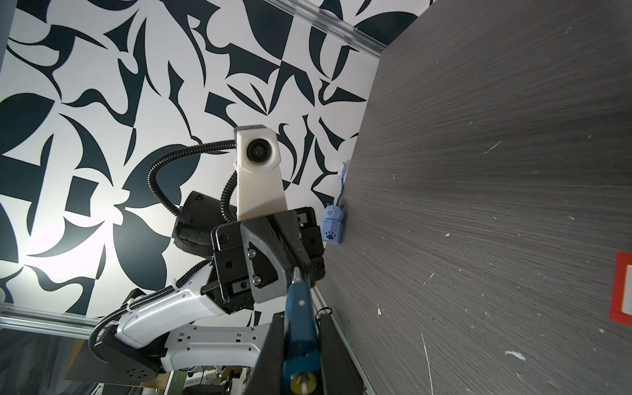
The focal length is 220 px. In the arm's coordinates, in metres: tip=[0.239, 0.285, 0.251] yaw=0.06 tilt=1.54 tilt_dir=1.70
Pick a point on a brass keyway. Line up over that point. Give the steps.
Brass keyway: pixel (300, 382)
Going straight down, the gripper lands at: (299, 326)
Offset right in the picture ≈ 0.019 m
Offset up in the picture ≈ -0.027 m
Picture right, in the arm's axes = (cos(yaw), sin(yaw)) = (cos(0.06), sin(0.06)) = (0.998, 0.060)
Picture up, in the arm's axes = (-sin(yaw), cos(yaw)) = (-0.060, 0.998)
Move = offset right × picture right + offset up × picture up = 0.019 × (0.998, 0.060) + (-0.027) × (-0.060, 0.998) = (0.021, -0.026) m
Target = tip + move = (0.239, 0.285) + (0.021, -0.026) = (0.260, 0.259) m
Distance to move = √(0.021² + (-0.026)²) = 0.033 m
Lined up before moving (within 0.02 m)? 0.033 ≥ 0.02, so no
